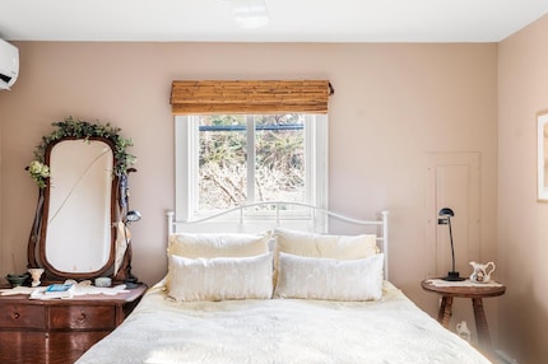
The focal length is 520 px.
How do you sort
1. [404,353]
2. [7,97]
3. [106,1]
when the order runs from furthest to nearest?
[7,97] > [106,1] > [404,353]

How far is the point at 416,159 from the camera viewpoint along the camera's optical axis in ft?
12.8

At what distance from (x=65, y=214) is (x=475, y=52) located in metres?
3.22

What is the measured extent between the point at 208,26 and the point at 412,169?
5.86ft

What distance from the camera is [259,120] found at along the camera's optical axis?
3967 mm

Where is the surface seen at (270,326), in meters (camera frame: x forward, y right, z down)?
(2.56, -0.02, 0.72)

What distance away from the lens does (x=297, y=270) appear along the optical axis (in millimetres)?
3233

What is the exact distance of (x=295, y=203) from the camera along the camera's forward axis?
3869 mm

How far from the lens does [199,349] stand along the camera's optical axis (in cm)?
220

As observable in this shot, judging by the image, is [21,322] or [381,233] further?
[381,233]

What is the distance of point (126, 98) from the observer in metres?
3.84

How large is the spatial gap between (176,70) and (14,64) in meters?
1.11

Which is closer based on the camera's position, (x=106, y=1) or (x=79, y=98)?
(x=106, y=1)

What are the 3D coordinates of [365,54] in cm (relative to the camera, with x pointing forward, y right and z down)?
(391, 67, -94)

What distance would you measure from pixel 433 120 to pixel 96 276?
2.71 m

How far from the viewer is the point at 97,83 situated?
3838mm

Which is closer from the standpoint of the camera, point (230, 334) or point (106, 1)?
point (230, 334)

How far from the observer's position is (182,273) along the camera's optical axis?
3.18 m

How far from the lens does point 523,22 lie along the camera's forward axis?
3.49 meters

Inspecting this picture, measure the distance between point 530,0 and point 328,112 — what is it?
1.44m

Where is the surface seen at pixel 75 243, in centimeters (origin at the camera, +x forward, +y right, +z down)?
(367, -141, 44)

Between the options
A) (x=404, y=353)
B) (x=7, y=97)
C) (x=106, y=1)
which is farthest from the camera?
(x=7, y=97)

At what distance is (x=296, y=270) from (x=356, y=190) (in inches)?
37.1
